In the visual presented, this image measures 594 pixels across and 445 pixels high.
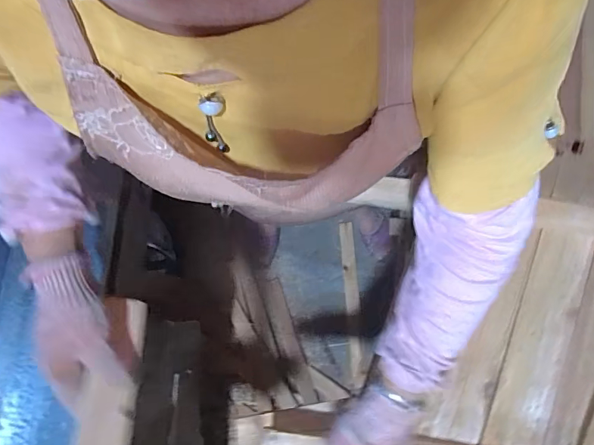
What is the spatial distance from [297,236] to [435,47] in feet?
3.805

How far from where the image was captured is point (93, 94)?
27.8 centimetres

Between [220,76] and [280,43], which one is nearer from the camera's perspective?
[280,43]

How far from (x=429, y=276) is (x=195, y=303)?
0.988 m

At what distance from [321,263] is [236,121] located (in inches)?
42.73

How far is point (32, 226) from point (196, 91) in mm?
270

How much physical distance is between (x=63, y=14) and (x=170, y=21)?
5.3 cm

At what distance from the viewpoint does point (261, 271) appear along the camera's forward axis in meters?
1.356

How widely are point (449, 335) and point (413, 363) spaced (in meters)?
0.044

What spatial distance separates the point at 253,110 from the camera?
27.7 centimetres

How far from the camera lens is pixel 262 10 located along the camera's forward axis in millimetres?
222

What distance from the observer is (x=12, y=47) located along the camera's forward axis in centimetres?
26.2

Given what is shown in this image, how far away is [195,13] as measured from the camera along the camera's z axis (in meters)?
0.227

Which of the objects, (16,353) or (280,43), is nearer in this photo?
(280,43)

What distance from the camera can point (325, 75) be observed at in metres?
0.245

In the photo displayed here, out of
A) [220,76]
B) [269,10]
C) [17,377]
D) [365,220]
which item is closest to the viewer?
[269,10]

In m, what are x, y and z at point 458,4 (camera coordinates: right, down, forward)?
(0.080, -0.108, 0.209)

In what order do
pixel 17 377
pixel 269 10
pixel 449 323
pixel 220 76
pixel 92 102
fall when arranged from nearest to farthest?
pixel 269 10 < pixel 220 76 < pixel 92 102 < pixel 449 323 < pixel 17 377

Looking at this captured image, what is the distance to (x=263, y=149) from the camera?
0.308m

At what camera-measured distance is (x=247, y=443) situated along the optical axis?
640 millimetres

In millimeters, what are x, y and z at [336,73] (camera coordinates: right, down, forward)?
(23, -84, 243)

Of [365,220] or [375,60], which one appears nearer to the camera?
[375,60]

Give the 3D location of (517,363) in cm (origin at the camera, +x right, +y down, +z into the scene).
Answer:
(31.5, 20.1, 59.7)
